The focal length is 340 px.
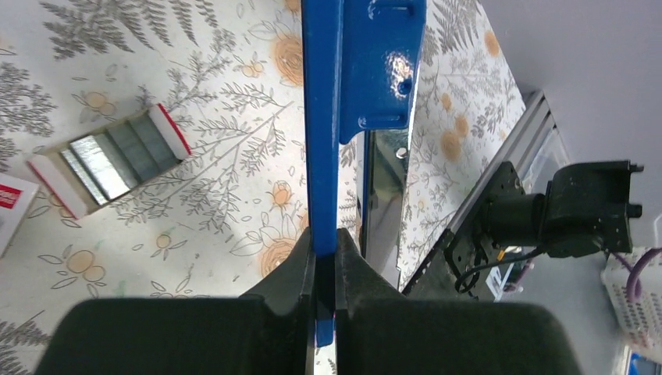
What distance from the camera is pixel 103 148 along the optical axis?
19.1cm

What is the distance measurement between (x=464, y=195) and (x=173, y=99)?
1.106 ft

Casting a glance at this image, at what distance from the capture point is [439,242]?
1.228 ft

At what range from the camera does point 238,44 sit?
25.7 cm

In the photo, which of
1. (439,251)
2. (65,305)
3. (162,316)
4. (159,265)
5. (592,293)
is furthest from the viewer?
(592,293)

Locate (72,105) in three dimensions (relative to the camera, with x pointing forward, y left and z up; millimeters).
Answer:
(191, 150, 49)

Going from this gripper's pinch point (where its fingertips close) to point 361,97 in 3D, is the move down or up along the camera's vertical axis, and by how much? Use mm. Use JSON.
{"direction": "up", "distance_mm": 45}

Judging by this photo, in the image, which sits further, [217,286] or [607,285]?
[607,285]

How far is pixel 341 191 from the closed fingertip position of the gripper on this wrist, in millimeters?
153

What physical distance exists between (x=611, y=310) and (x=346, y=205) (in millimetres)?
698

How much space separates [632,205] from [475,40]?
30.0 centimetres

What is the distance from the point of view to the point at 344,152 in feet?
1.01

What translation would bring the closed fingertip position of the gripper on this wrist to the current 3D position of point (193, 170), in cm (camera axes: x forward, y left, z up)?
(7.8, 9.2, 3.3)

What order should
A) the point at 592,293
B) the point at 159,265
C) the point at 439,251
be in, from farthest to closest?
the point at 592,293
the point at 439,251
the point at 159,265

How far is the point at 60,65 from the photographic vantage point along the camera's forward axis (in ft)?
0.62

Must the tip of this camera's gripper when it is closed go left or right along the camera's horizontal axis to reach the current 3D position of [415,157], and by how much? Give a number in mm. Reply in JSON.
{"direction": "right", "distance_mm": 93}

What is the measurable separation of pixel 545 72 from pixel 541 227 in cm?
35.6

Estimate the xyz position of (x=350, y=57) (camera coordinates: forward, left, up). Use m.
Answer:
(0.089, -0.005, 0.036)

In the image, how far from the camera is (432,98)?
39.8 cm

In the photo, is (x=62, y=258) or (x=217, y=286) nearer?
(x=62, y=258)

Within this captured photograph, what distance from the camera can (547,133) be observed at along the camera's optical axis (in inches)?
22.88

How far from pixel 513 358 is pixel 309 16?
0.242 feet

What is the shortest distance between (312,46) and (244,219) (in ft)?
0.61

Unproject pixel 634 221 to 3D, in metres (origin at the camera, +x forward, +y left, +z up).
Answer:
(0.290, -0.263, -0.026)

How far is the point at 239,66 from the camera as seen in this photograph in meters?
0.26

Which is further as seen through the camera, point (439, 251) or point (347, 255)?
point (439, 251)

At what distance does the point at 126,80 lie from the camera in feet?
0.69
